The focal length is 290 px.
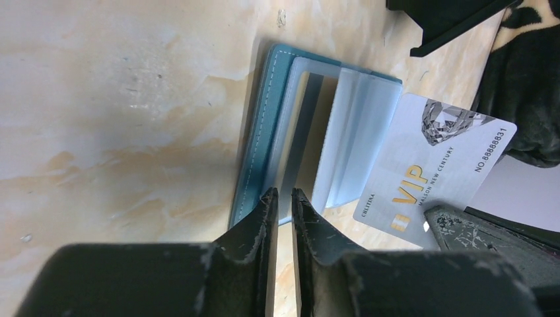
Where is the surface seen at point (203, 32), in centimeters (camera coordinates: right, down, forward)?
(-3.0, -4.6, 10.5)

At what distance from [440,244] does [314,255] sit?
12.5cm

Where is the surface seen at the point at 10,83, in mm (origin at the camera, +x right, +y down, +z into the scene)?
(-70, -19, 73)

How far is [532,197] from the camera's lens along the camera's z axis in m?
0.601

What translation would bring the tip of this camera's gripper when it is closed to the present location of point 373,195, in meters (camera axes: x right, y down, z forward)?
(0.054, 0.003, 0.023)

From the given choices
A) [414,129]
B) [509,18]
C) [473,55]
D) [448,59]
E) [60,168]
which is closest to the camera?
[60,168]

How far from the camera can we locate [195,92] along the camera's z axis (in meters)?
0.111

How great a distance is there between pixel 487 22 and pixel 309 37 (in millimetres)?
379

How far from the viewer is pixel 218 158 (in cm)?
13.0

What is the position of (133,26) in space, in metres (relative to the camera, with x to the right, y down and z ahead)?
(-0.047, -0.041, 0.088)

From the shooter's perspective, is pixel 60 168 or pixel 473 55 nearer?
pixel 60 168

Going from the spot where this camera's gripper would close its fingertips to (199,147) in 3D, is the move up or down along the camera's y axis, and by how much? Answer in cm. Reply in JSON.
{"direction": "up", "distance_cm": 2.4}

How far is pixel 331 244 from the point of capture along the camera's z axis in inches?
3.17

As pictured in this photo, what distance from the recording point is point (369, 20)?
18.0 centimetres

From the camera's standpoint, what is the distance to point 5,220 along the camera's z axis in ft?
0.268

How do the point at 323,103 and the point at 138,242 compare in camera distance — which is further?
the point at 323,103

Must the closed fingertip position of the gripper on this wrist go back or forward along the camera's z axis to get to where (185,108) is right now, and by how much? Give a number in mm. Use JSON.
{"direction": "back", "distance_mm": 39}

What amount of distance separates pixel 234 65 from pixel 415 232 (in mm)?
140

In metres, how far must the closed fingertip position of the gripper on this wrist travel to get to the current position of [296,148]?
0.028

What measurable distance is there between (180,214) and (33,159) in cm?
5.7

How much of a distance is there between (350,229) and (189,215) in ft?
0.627

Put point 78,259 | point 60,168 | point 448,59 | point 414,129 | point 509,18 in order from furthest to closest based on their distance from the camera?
1. point 509,18
2. point 448,59
3. point 414,129
4. point 60,168
5. point 78,259

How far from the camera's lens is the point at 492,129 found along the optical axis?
13.5 cm

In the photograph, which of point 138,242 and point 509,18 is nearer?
point 138,242

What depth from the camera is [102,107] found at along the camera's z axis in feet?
0.293

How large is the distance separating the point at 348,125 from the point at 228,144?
0.279ft

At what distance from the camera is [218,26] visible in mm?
108
